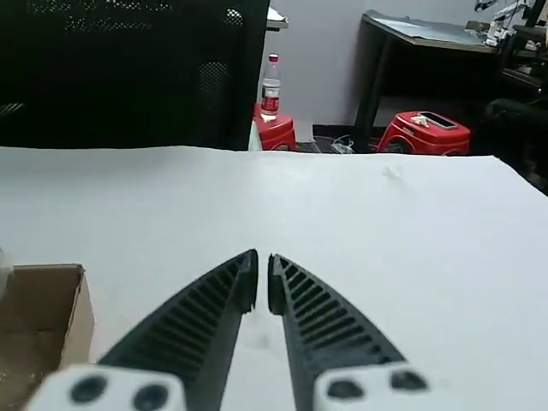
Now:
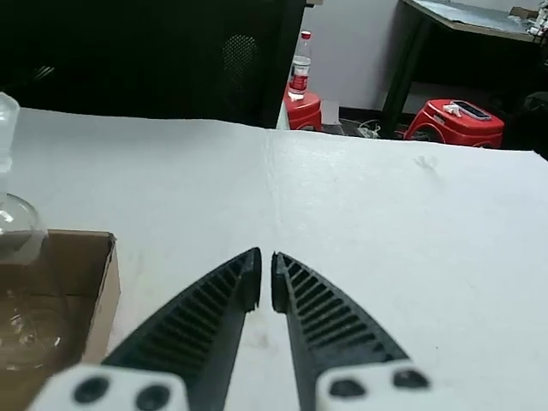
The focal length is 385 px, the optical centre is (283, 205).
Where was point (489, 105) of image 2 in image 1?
[455, 115]
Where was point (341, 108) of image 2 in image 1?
[314, 126]
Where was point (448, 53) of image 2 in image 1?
[412, 67]
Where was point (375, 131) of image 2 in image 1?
[349, 146]
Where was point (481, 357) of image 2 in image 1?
[457, 358]
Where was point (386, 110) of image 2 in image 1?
[358, 125]
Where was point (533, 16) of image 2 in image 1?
[487, 28]
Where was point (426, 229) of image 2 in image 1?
[397, 237]
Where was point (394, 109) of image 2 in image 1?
[365, 123]
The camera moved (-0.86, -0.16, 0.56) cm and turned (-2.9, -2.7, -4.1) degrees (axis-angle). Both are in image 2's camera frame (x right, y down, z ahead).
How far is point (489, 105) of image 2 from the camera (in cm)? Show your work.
Same point in image 1: (455, 115)
Lens distortion: small
Without the rotation = (455, 115) rotated by (2.9, 2.7, 4.1) degrees = (487, 106)
Parallax in x = 487 - 489 = -2 px, too small to triangulate
Estimated depth ≈ 197.3 cm
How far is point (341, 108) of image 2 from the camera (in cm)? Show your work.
Same point in image 1: (314, 126)
Lens distortion: small
Without the rotation = (314, 126) rotated by (2.9, 2.7, 4.1) degrees = (339, 108)
Parallax in x = 339 - 341 = -2 px, too small to triangulate
Estimated depth ≈ 217.8 cm
